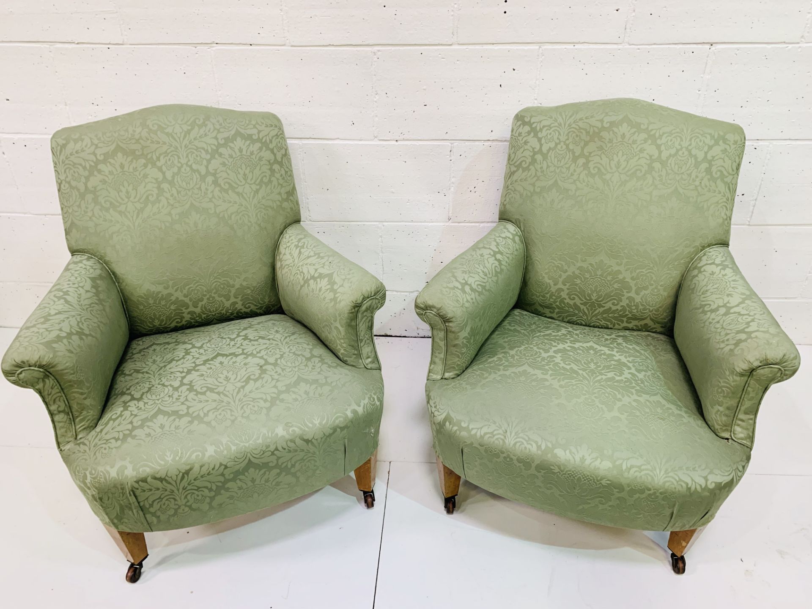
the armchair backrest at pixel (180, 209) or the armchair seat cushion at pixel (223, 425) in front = armchair seat cushion
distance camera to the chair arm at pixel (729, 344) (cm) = 131.8
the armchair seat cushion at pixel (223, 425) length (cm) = 61.8
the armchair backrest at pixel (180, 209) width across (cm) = 54.4
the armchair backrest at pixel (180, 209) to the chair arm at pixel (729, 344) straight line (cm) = 115.9
